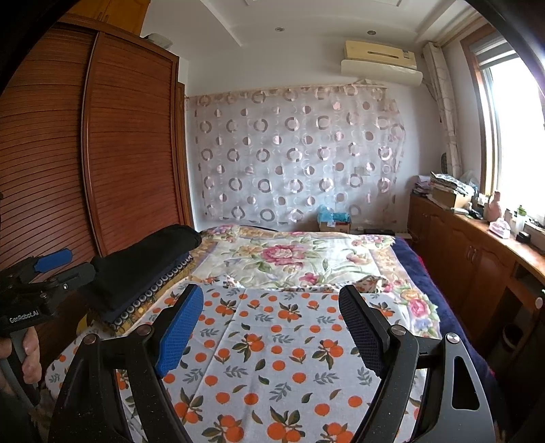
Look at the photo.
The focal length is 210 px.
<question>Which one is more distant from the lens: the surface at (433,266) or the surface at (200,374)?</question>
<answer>the surface at (433,266)</answer>
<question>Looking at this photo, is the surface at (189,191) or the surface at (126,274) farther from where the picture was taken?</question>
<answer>the surface at (189,191)</answer>
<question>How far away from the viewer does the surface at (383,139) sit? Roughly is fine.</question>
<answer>1.7 m</answer>
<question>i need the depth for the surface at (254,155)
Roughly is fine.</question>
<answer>2.0 m</answer>
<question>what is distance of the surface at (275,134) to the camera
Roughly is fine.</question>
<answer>1.9 m</answer>
